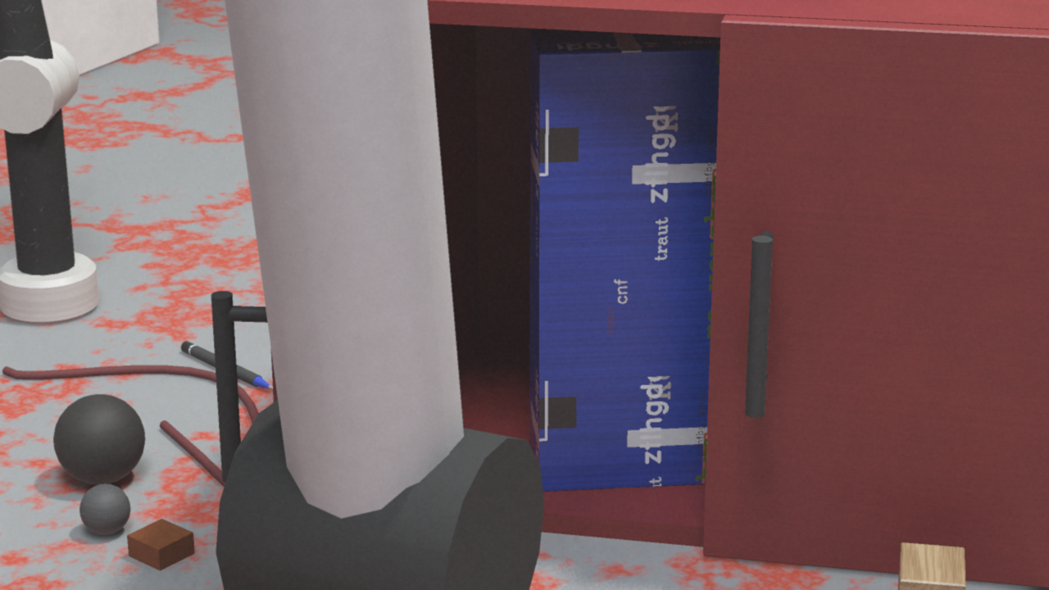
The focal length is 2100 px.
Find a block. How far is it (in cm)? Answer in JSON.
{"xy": [161, 544], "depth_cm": 122.0}
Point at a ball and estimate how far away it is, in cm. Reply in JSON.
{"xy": [99, 439], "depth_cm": 129.2}
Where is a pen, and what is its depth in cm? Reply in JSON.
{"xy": [210, 360], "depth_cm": 149.3}
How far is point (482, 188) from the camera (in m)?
1.480
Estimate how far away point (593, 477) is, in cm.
128.5
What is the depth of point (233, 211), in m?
1.806
